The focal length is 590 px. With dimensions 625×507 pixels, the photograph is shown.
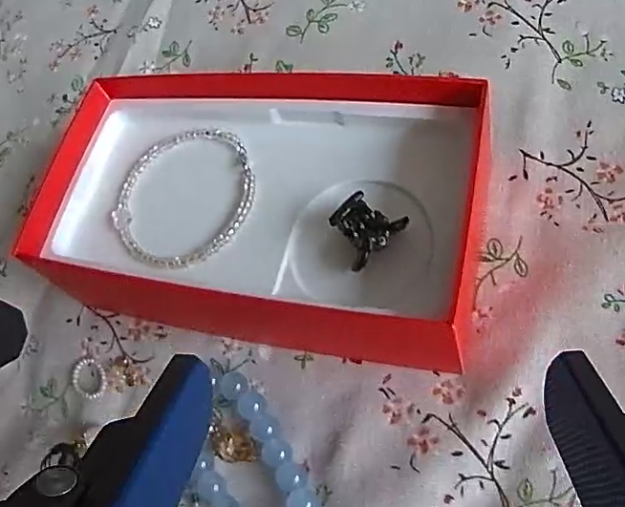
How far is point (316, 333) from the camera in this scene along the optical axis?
0.20 meters

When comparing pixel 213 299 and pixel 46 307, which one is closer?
pixel 213 299

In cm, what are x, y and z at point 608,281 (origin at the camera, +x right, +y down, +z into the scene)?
(11.0, 1.2, 20.1)

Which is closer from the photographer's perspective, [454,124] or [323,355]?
[454,124]

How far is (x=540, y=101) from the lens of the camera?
0.24 m

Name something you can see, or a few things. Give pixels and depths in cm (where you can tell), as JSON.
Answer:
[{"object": "blue bead bracelet", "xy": [255, 471]}, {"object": "silver bead bracelet", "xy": [185, 197]}, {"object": "red box", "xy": [225, 307], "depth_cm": 20.3}, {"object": "small pearl ring", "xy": [87, 377]}]

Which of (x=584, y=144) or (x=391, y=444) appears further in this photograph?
(x=584, y=144)

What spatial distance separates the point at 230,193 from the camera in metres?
0.23

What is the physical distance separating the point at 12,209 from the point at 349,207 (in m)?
0.21

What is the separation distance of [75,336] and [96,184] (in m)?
0.07

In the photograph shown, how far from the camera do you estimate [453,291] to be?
0.17m

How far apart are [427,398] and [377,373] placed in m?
0.02

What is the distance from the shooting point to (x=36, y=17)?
38.2 cm

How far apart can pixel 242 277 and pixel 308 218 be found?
0.03 m

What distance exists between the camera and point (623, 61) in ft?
0.78

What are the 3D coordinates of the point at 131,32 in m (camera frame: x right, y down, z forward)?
(-0.115, -0.133, 0.334)

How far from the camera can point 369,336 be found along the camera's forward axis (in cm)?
19.0

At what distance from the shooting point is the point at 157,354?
250mm
